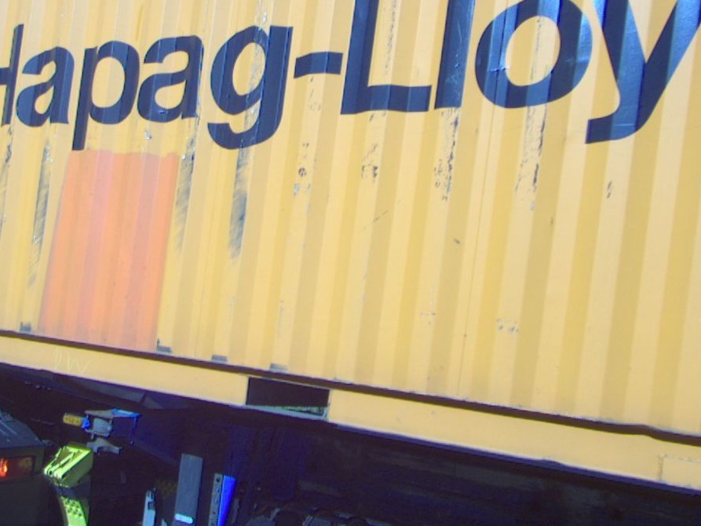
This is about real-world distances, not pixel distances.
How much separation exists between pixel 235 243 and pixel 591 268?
4.43 feet

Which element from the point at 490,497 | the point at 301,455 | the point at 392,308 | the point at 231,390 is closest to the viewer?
the point at 392,308

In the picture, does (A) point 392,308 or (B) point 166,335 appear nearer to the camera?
(A) point 392,308

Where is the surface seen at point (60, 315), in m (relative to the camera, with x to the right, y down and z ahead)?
(-1.36, 0.23, 3.49)

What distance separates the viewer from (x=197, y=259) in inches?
128

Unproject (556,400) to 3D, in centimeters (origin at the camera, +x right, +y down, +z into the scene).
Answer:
(67, 45, 270)

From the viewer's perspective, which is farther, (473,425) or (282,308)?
(282,308)

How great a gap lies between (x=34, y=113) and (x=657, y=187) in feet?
8.96

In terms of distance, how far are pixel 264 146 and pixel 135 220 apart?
72 centimetres

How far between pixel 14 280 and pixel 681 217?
9.37 ft

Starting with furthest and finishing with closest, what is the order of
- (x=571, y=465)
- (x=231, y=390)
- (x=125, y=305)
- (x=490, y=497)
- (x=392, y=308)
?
(x=490, y=497), (x=125, y=305), (x=231, y=390), (x=392, y=308), (x=571, y=465)

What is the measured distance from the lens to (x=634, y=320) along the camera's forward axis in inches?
104

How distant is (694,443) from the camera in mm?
2546

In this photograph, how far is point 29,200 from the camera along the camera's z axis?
369cm

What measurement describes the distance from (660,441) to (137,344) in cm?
203

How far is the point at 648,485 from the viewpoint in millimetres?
2597

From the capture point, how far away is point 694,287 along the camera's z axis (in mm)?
2637

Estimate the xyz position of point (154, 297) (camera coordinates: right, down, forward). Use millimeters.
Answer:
(-871, 144, 3362)

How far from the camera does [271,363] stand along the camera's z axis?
10.1 ft

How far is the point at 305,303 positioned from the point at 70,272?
1.25 m

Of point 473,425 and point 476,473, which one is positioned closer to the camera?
point 473,425

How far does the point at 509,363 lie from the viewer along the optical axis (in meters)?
2.77

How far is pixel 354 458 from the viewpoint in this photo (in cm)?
391
